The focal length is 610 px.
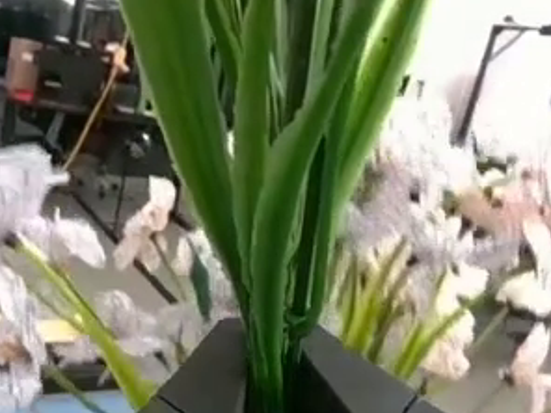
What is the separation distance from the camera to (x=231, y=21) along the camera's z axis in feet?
0.262

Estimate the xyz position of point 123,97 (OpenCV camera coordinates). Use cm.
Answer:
(-103.3, -73.6, 407.1)

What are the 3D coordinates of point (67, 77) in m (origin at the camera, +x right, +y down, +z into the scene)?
(-1.363, -0.847, 3.908)

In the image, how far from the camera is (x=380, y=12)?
82 mm

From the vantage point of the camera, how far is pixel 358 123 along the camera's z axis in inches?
3.38

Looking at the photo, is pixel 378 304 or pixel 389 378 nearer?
pixel 389 378

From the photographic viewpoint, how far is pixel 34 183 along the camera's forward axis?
12.4cm

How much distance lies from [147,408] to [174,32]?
0.151ft

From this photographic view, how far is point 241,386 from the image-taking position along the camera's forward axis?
0.251 feet

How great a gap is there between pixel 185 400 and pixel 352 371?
0.081 feet

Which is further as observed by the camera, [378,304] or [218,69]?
[378,304]

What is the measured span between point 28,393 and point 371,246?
0.074 metres

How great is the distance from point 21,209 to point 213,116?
0.063 metres

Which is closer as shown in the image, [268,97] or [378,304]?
[268,97]

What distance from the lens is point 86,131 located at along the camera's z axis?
4.051 meters

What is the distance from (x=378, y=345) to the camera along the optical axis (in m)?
0.127

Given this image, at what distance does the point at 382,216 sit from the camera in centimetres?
12.3

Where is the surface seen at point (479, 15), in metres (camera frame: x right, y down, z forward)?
(1.434, -1.346, 4.514)

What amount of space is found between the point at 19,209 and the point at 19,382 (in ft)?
0.116

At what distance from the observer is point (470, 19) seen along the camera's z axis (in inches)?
178.38
